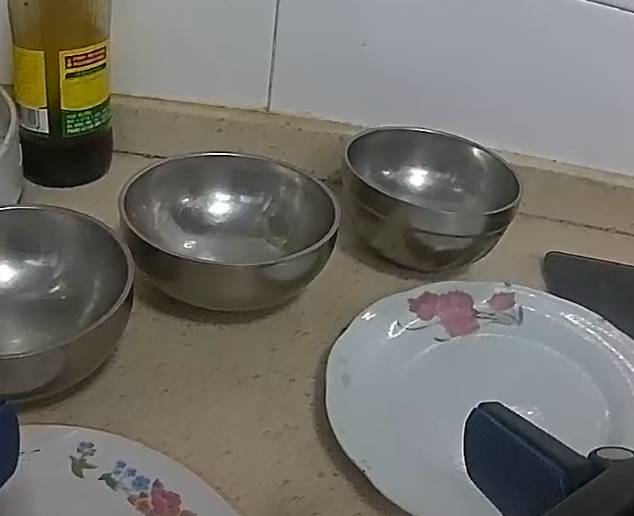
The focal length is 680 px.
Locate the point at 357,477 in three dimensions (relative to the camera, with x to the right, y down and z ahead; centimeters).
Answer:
(1.9, 9.5, 28.8)

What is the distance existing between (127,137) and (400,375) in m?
0.29

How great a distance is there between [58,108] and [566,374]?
0.35 metres

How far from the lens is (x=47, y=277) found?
0.32 metres

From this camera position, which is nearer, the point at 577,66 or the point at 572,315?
the point at 572,315

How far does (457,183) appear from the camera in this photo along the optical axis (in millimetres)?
445

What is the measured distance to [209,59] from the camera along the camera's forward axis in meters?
0.48

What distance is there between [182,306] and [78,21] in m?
0.19

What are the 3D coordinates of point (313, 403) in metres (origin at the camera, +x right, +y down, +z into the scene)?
(-0.001, 0.069, 0.322)

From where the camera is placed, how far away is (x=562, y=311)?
37.1 cm

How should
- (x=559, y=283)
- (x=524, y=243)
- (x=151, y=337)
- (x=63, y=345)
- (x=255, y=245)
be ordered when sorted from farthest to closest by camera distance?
(x=524, y=243)
(x=559, y=283)
(x=255, y=245)
(x=151, y=337)
(x=63, y=345)

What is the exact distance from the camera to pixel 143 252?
329 millimetres

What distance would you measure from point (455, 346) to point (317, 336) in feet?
0.24

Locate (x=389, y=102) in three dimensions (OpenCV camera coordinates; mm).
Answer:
(54, -113, 488)

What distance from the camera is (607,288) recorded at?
16.98 inches

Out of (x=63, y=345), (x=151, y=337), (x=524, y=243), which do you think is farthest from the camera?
(x=524, y=243)

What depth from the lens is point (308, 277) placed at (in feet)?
1.15

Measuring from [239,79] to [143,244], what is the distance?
0.21 metres

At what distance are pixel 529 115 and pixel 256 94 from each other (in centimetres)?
20.3

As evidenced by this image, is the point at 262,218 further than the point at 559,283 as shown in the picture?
No

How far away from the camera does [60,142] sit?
43.1 cm

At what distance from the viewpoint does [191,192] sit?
0.39 meters

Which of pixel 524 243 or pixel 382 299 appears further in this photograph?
pixel 524 243
